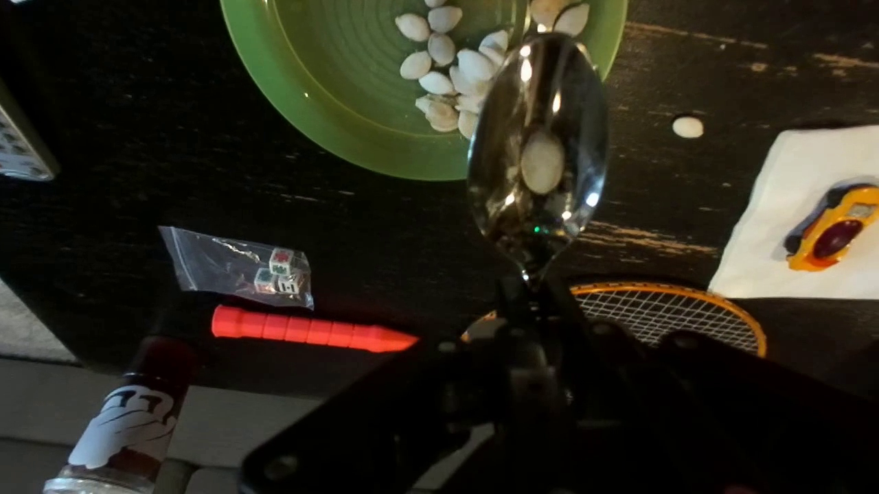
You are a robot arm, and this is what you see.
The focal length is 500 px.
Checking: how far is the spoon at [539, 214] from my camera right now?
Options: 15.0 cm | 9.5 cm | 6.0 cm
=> 15.0 cm
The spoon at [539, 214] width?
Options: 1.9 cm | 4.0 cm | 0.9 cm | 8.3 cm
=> 4.0 cm
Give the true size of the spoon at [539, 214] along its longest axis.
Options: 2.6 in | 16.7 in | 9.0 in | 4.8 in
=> 2.6 in
